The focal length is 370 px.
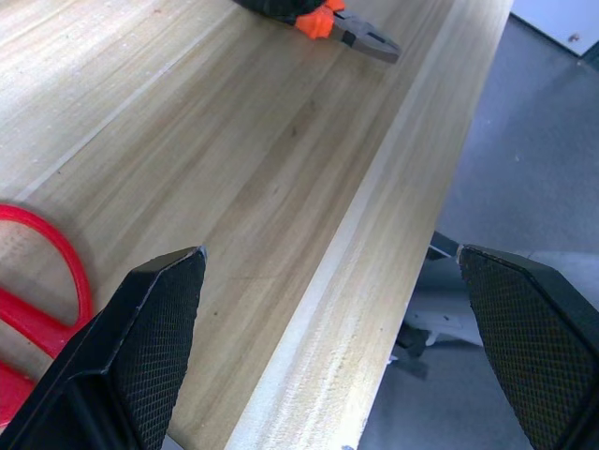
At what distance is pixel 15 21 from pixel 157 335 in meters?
0.237

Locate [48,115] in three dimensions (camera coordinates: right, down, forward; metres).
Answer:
(-0.132, -0.059, 0.192)

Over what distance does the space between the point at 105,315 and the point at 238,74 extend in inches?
8.40

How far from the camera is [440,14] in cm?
33.8

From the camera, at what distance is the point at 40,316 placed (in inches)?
5.83

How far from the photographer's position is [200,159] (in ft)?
0.689

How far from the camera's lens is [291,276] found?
198 millimetres

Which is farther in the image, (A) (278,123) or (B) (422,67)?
(B) (422,67)

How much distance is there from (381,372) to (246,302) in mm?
78

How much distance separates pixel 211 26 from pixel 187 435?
24.9 centimetres

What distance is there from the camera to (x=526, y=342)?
73mm

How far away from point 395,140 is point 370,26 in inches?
3.37

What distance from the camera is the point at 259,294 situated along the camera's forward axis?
0.189m

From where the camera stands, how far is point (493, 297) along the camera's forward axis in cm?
8.6

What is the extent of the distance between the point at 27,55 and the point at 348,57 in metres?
0.207

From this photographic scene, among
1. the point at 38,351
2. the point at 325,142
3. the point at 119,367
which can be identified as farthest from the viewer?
the point at 325,142

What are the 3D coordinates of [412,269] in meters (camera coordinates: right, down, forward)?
(0.067, 0.025, 0.216)

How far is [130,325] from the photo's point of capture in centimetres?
6.2

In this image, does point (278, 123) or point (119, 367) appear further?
point (278, 123)

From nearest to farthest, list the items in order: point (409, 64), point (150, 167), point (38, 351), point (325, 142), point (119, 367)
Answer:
1. point (119, 367)
2. point (38, 351)
3. point (150, 167)
4. point (325, 142)
5. point (409, 64)

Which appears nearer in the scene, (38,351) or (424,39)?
(38,351)

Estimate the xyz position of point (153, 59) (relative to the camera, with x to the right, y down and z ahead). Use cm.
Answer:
(-9.0, -10.5, 22.8)

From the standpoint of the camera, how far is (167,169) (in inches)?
7.93
